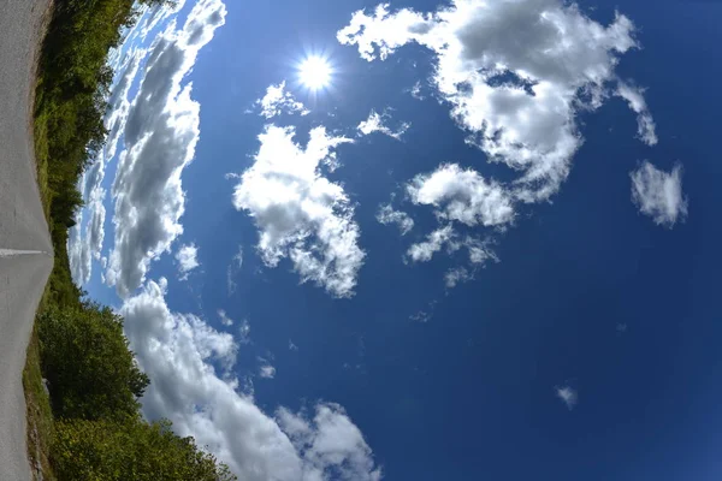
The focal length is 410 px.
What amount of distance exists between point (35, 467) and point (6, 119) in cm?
1835

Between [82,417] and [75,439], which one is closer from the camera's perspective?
[75,439]

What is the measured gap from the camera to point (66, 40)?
30.1m

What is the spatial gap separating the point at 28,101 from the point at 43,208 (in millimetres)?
13605

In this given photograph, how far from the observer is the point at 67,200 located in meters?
49.8

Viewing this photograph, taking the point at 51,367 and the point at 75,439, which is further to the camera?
the point at 51,367

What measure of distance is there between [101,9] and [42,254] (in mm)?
20155

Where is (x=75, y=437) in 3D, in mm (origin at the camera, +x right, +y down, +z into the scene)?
(-17331, 11931, 25156)

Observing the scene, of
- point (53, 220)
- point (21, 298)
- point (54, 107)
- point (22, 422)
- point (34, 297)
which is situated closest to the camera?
point (22, 422)

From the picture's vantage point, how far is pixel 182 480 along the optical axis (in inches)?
1163

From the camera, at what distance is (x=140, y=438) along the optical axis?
31.9 meters

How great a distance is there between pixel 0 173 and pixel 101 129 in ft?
106

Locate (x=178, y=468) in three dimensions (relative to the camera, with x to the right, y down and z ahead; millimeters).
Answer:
(-13191, 16500, 30016)

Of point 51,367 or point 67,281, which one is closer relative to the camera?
point 51,367

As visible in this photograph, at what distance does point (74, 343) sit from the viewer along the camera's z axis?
4006cm

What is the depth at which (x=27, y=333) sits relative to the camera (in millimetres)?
25891

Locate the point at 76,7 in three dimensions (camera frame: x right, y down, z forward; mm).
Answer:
(-20806, -17023, 30328)

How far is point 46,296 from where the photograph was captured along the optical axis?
3688 cm

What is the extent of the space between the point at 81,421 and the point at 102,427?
214cm

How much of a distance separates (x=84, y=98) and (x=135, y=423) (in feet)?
101

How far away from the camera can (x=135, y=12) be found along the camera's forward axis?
42.8 metres

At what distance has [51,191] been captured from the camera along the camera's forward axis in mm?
40969

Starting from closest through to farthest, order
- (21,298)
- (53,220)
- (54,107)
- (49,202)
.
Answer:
(21,298) → (54,107) → (49,202) → (53,220)
